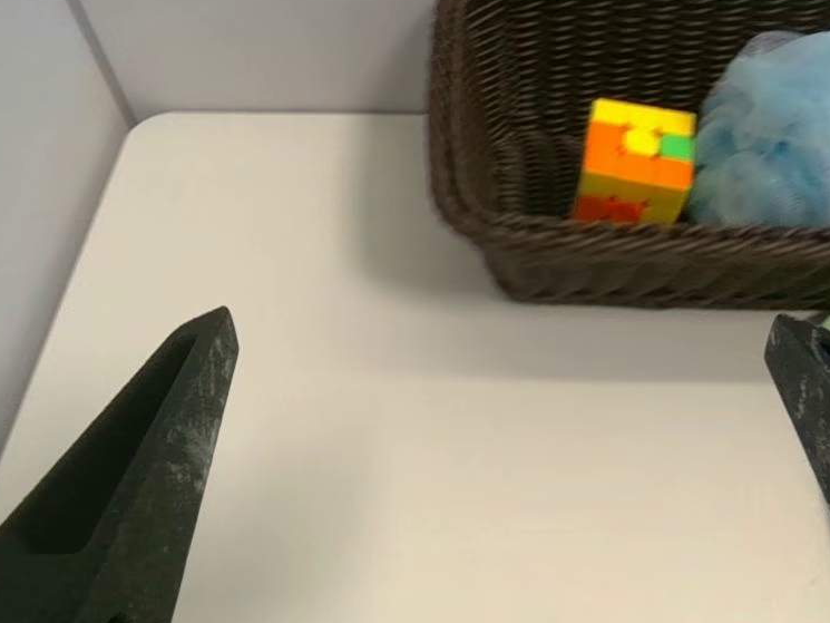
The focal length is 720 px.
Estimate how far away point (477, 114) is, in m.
0.424
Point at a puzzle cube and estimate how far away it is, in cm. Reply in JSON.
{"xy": [640, 146], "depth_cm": 38.0}
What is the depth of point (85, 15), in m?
0.450
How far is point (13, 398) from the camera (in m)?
0.402
